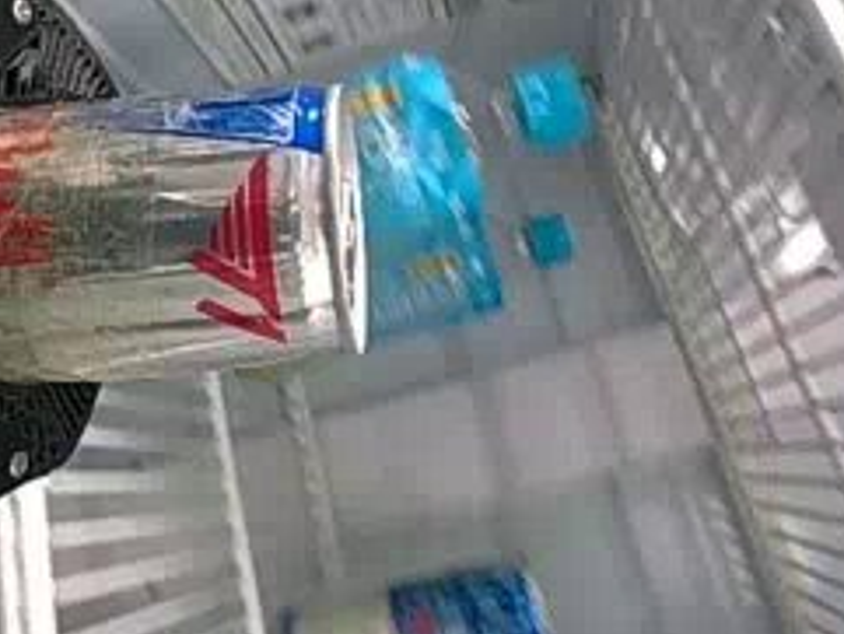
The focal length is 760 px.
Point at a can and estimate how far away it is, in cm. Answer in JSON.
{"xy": [61, 243], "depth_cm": 12.9}
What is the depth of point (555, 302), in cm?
56.3
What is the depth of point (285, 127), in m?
0.135
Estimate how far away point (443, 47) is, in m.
0.493
